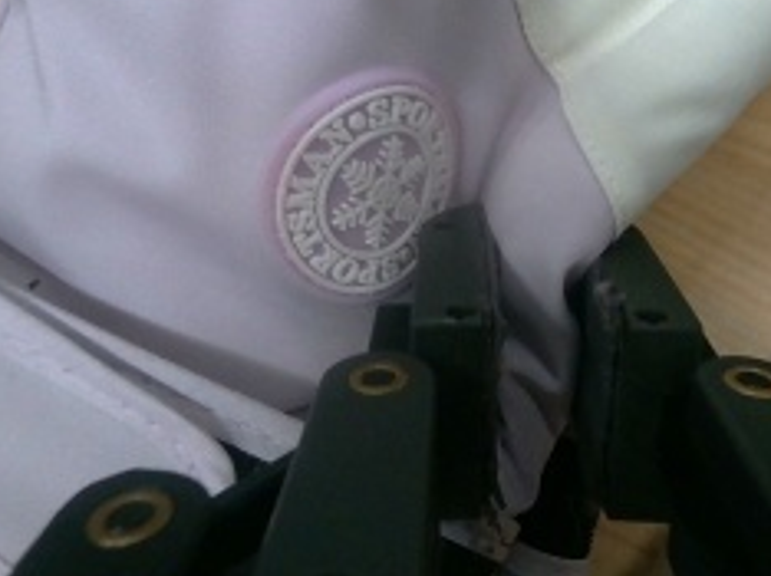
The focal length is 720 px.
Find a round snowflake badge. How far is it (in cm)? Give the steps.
Location: (364, 192)
Edges: (311, 282), (414, 87)
Size in pixels = √((414 - 311)² + (282 - 87)²) = 221 px
Physical size ≈ 2.6 cm
Distance from the camera = focal length × physical size / size in pixels = 720 × 2.6 / 221 = 8.5 cm
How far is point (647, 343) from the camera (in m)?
0.075
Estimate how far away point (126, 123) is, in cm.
7.8
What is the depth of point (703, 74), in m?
0.085
